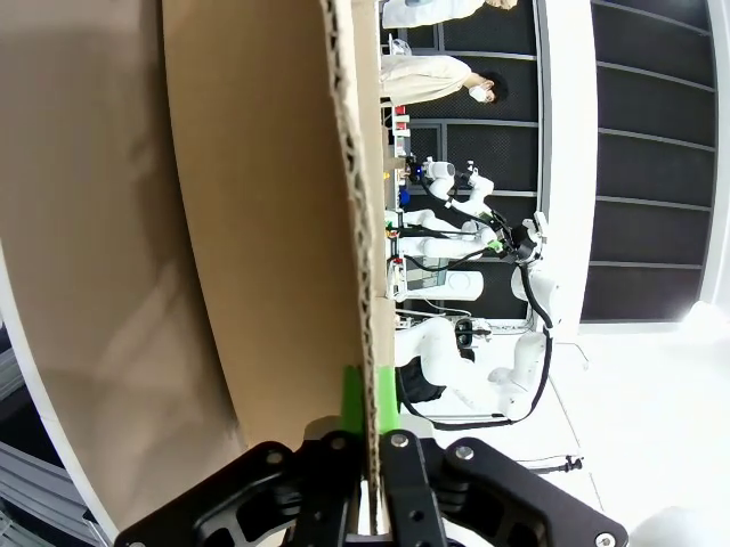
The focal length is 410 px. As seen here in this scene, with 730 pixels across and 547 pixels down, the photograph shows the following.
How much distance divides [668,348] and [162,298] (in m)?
6.003

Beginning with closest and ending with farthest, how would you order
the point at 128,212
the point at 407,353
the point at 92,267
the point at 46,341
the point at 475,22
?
the point at 46,341, the point at 92,267, the point at 128,212, the point at 407,353, the point at 475,22

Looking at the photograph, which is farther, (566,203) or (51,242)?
(566,203)

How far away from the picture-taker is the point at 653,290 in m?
4.782

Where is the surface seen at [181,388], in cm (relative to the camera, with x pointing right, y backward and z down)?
(-9.8, -20.2, 5.8)

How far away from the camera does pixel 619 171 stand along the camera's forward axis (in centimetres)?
428.0

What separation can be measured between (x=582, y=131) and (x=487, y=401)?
4.125 m

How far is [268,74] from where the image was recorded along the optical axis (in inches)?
5.44

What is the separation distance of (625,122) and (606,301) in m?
2.368

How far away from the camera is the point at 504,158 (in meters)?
4.558

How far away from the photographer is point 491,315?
5506 millimetres

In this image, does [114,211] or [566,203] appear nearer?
[114,211]

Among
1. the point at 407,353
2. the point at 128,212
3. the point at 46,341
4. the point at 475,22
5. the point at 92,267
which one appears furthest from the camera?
the point at 475,22

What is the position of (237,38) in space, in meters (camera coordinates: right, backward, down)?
(-0.048, -0.134, -0.092)

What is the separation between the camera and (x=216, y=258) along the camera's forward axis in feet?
0.580

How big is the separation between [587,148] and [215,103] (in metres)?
5.042

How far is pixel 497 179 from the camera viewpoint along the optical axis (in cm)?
466.4

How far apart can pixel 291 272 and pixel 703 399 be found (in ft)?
17.093

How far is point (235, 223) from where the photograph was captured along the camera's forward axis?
0.548 ft

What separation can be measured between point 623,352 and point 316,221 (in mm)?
5634

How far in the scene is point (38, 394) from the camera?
11.9cm

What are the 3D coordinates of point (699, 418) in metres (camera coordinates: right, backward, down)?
(3.569, -3.178, 1.480)

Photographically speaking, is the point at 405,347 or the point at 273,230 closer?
the point at 273,230
